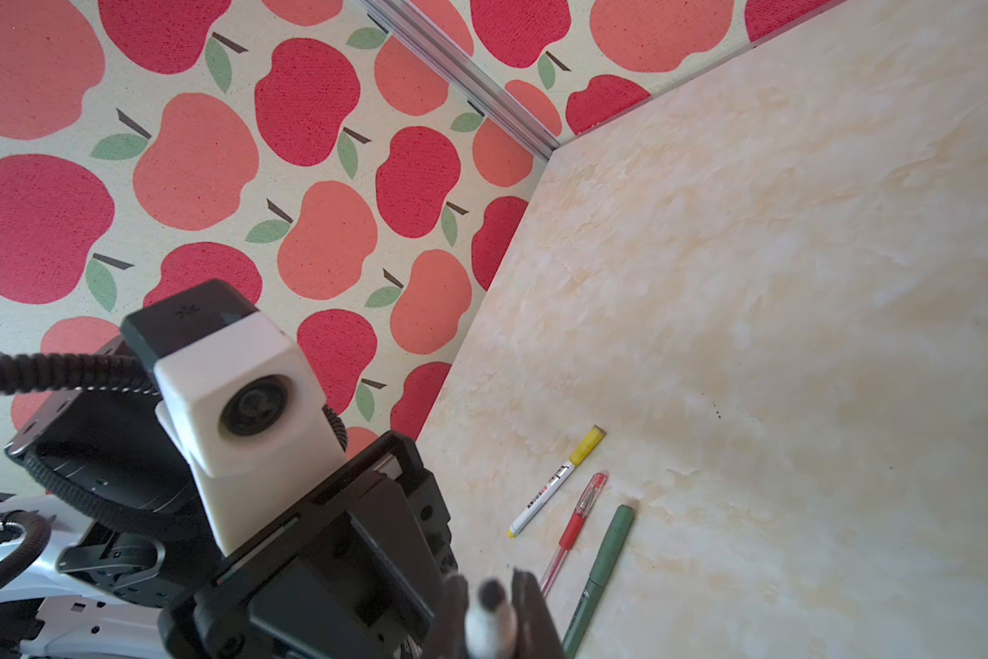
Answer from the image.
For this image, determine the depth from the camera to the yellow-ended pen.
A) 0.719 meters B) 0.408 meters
B
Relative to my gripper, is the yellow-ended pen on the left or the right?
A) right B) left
A
